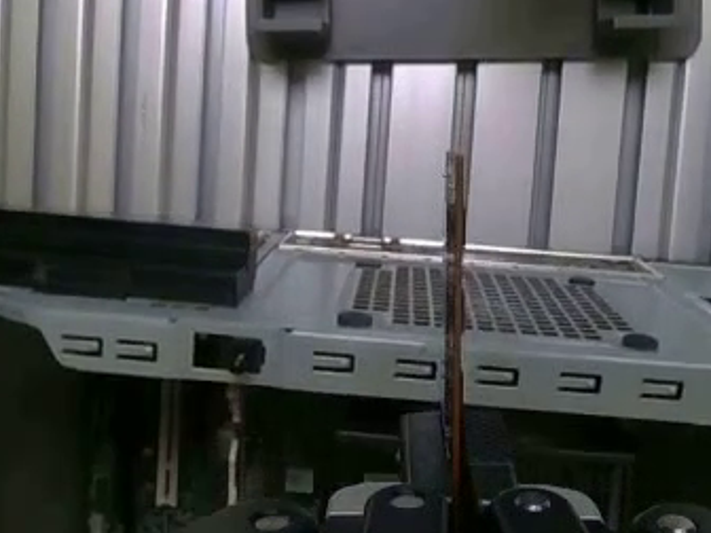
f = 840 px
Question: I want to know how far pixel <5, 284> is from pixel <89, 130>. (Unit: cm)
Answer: Roughly 16.2 cm.

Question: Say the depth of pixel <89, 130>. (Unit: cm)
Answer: Roughly 39.1 cm.

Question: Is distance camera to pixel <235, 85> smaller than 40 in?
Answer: Yes.

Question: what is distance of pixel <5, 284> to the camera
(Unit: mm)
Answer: Roughly 246 mm.

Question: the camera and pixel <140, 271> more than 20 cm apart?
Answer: Yes.

